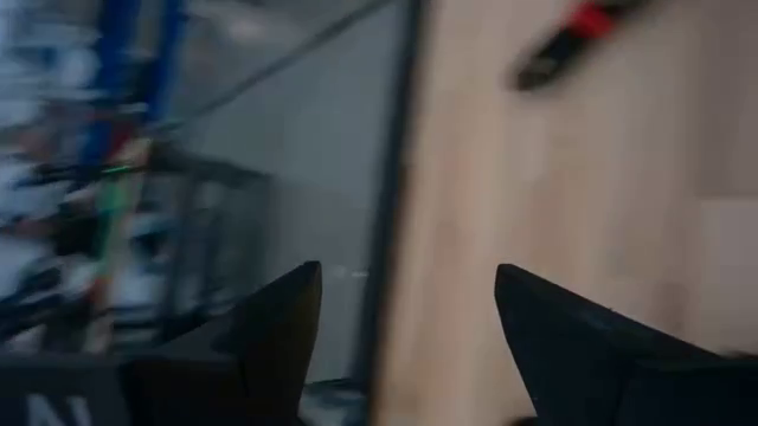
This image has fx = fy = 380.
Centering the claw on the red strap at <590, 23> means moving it 138 mm to the right and 93 mm up.
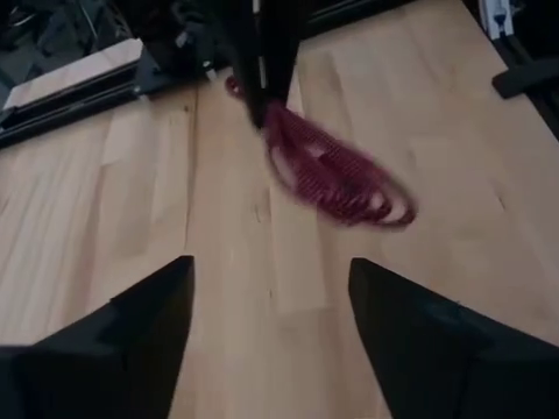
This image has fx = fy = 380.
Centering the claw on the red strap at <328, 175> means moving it 22 mm to the right and 19 mm up.
